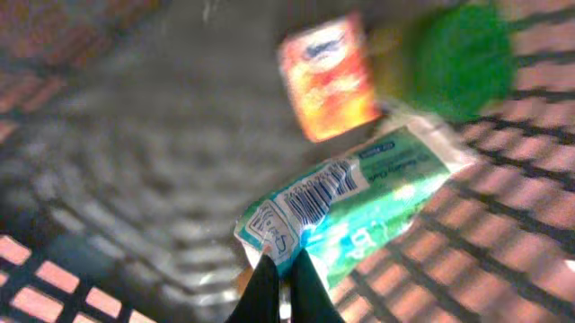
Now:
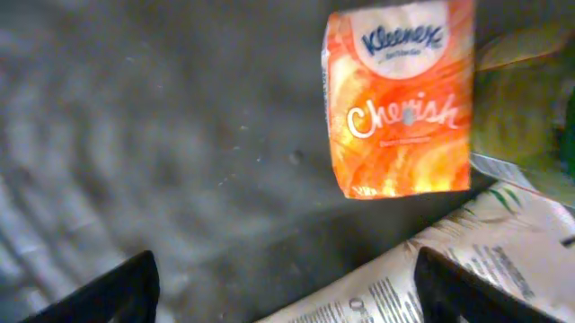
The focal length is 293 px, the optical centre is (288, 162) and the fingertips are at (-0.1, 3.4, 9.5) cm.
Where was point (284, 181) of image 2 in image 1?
[276, 144]
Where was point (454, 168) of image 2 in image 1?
[363, 110]
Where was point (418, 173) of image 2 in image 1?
[347, 117]
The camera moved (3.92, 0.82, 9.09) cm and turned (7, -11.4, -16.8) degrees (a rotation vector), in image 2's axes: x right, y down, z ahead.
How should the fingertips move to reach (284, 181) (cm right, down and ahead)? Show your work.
Match in image 1: (276, 144)
Lens distortion: small
Corrected for the turn = (276, 144) rotated by (-7, 11.4, 16.8) degrees = (334, 185)
Parallax in x = 334 - 284 = 50 px
Pixels from centre = 334 - 288 = 46 px
Depth = (focal length · move right - pixels from centre · move ahead) / parallax = (293 · 3.92 - 46 · 9.09) / 50 = (1148.56 - 418.14) / 50 = 730.42 / 50 = 14.6 cm
Right of the camera = (x - centre x) · depth / focal length = (284 - 288) · 14.6 / 293 = -0.2 cm
Down from the camera = (y - centre y) · depth / focal length = (181 - 162) · 14.6 / 293 = 0.9 cm
Offset = (right, down, depth) - fingertips = (-0.2, 0.9, 14.6) - (-0.1, 3.4, 9.5) = (-0.1, -2.5, 5.1) cm
If I closed now, would that point be between the fingertips? no
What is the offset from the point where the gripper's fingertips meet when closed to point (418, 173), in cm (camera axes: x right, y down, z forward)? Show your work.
Match in image 1: (347, 117)
Lens distortion: small
Corrected for the turn = (347, 117) rotated by (-7, 11.4, 16.8) degrees = (416, 180)
Parallax in y = 180 - 173 = 7 px, too small to triangulate
Depth ≈ 11.2 cm
Right of the camera = (x - centre x) · depth / focal length = (418 - 288) · 11.2 / 293 = 5.0 cm
Down from the camera = (y - centre y) · depth / focal length = (173 - 162) · 11.2 / 293 = 0.4 cm
Offset = (right, down, depth) - fingertips = (5.0, 0.4, 11.2) - (-0.1, 3.4, 9.5) = (5.1, -3.0, 1.7) cm
If I closed now, would that point be between the fingertips? no
